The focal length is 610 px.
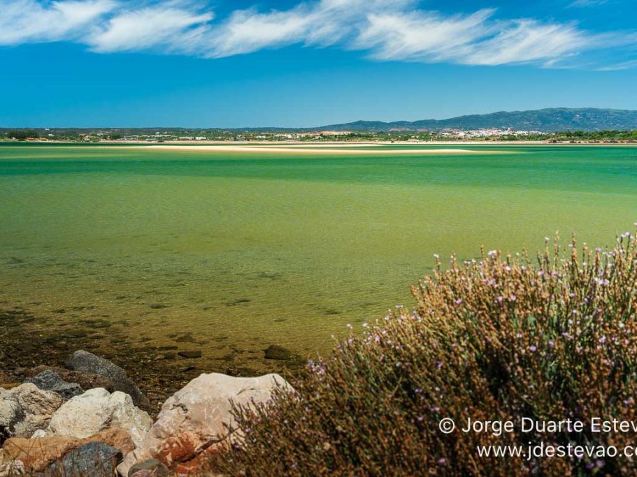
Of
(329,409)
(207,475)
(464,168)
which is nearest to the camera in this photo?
(329,409)

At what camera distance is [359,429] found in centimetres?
333

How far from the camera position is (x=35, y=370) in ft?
26.3

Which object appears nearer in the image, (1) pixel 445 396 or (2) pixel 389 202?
(1) pixel 445 396

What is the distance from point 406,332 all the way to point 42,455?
367 centimetres

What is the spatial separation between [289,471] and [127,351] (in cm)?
623

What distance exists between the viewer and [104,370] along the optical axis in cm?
796

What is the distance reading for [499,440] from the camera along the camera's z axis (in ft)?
9.49

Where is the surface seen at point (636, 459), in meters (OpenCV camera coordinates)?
(1.41, 0.98, 2.68)

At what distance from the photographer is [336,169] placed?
5377 cm

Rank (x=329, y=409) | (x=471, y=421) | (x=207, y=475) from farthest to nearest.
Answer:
(x=207, y=475) > (x=329, y=409) > (x=471, y=421)

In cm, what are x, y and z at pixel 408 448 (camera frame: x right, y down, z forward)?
(45, 105, 302)

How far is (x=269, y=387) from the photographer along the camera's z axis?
5571mm

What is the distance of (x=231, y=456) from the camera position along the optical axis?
401cm

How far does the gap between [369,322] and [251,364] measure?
1.84 metres

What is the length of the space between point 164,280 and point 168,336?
3.54 metres

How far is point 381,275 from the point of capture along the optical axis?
510 inches

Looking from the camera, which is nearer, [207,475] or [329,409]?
[329,409]

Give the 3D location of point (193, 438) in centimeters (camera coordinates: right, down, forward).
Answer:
(-109, 175, 528)

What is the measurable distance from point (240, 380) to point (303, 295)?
5.72 m

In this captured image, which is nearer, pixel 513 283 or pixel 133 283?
pixel 513 283

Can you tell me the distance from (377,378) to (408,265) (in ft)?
34.0

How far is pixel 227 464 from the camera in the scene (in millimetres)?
3970
